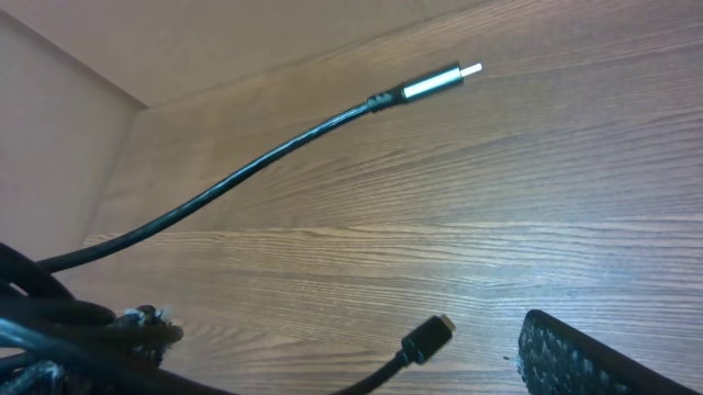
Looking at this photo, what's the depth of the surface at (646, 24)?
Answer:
44.1 cm
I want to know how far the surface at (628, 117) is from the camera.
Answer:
40.9 cm
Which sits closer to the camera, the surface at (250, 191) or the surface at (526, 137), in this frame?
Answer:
the surface at (526, 137)
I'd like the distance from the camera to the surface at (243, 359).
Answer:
53.4 cm
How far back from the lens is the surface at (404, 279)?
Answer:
46.3 cm
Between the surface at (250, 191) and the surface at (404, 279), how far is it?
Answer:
34.9 cm
